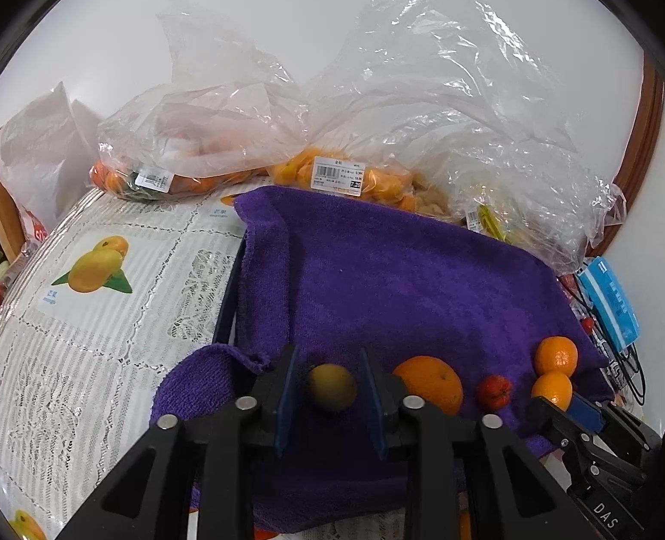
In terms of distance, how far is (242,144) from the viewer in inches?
7.03

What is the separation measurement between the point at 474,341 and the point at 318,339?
12.5cm

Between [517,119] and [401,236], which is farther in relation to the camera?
[401,236]

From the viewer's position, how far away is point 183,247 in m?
0.185

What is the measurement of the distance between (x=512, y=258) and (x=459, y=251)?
0.080 m

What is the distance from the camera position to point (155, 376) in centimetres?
11.3

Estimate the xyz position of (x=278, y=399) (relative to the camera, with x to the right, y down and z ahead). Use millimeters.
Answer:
(-18, 42, 77)

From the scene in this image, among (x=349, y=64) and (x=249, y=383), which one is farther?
(x=349, y=64)

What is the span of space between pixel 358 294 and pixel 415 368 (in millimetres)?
78

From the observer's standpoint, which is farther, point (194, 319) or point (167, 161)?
point (167, 161)

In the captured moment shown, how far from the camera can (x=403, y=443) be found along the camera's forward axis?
2.47 inches

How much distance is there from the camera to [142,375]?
11.0 cm

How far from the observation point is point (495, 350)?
0.584ft

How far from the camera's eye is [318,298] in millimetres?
177

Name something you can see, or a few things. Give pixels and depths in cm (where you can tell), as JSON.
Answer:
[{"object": "blue box", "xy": [610, 301]}, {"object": "small red fruit", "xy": [494, 391], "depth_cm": 12.9}, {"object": "purple towel", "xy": [411, 288], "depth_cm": 20.6}, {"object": "yellow-green fruit", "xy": [332, 387], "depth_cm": 11.3}]

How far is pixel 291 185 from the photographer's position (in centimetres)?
27.9

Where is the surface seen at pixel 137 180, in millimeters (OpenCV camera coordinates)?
(-178, -86, 183)

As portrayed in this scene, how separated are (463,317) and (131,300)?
251mm
